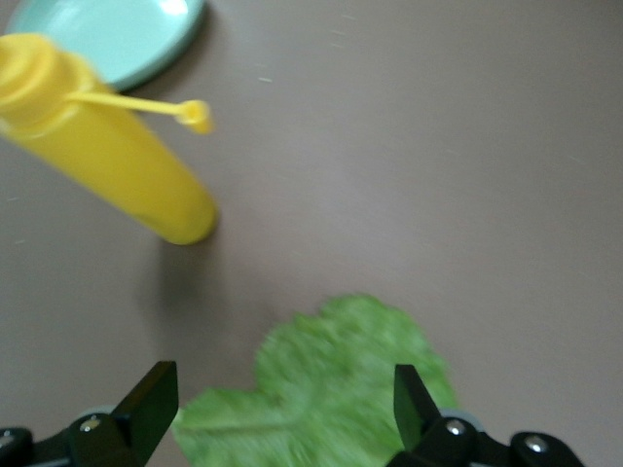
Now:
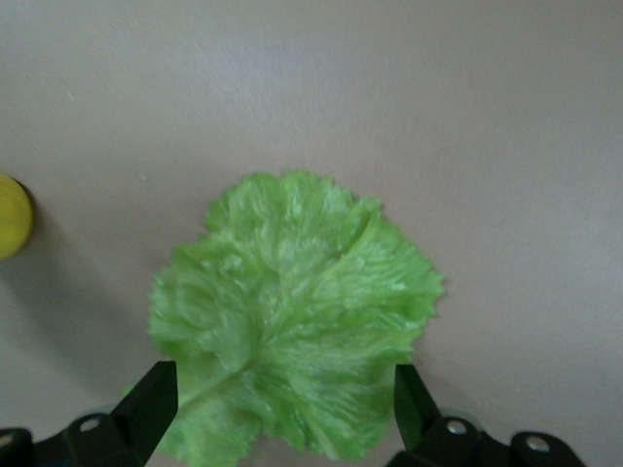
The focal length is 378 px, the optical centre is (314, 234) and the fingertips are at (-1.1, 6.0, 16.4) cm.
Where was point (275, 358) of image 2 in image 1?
[315, 431]
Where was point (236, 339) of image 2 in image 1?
[302, 399]
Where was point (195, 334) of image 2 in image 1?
[280, 378]
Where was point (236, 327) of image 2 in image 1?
[305, 391]
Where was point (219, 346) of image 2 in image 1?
[288, 397]
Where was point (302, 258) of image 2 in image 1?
[375, 371]
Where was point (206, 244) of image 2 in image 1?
[312, 322]
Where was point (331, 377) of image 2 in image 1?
out of view
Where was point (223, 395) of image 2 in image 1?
[260, 437]
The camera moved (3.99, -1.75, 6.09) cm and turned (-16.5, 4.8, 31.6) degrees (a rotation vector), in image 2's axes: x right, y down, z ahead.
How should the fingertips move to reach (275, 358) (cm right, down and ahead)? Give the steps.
Same point in image 1: (315, 431)
Lens distortion: small
With the camera's turn undone = (315, 431) rotated by (16.5, -4.8, -31.6) degrees = (351, 294)
Parallax in x = 351 - 275 = 76 px
Pixels from centre = 351 - 314 = 37 px
Depth = (focal length * move right - pixels from centre * move ahead) / parallax = (378 * 3.99 - 37 * 6.09) / 76 = (1508.22 - 225.33) / 76 = 1282.89 / 76 = 16.9 cm
Right of the camera = (x - centre x) * depth / focal length = (275 - 314) * 16.9 / 378 = -1.7 cm
Down from the camera = (y - centre y) * depth / focal length = (358 - 234) * 16.9 / 378 = 5.5 cm
Offset = (right, down, depth) - fingertips = (-1.7, 5.5, 16.9) - (-1.1, 6.0, 16.4) = (-0.6, -0.5, 0.5) cm
Would the fingertips close on that exact spot? yes
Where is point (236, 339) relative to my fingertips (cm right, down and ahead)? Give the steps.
Same point in image 1: (302, 399)
Lens distortion: small
With the camera's turn undone = (302, 399) rotated by (16.5, -4.8, -31.6) degrees = (327, 277)
Parallax in x = 327 - 236 = 91 px
Pixels from centre = 327 - 314 = 13 px
Depth = (focal length * move right - pixels from centre * move ahead) / parallax = (378 * 3.99 - 13 * 6.09) / 91 = (1508.22 - 79.17) / 91 = 1429.05 / 91 = 15.7 cm
Right of the camera = (x - centre x) * depth / focal length = (236 - 314) * 15.7 / 378 = -3.2 cm
Down from the camera = (y - centre y) * depth / focal length = (339 - 234) * 15.7 / 378 = 4.4 cm
Offset = (right, down, depth) - fingertips = (-3.2, 4.4, 15.7) - (-1.1, 6.0, 16.4) = (-2.1, -1.6, -0.7) cm
Would the fingertips close on that exact spot? maybe
